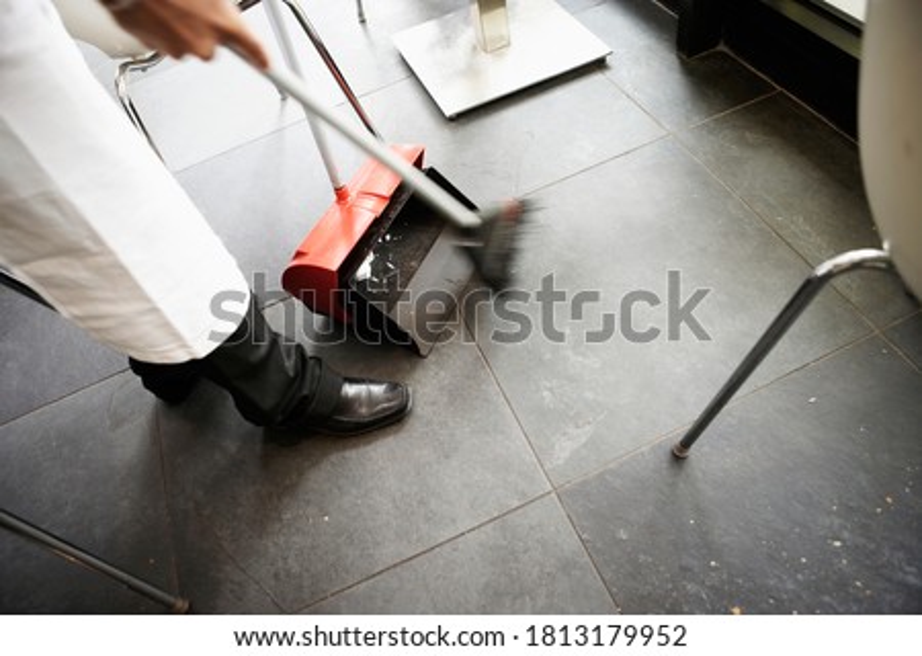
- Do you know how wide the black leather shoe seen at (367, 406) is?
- 9.7 cm
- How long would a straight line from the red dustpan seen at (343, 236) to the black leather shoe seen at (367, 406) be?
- 29.6 cm
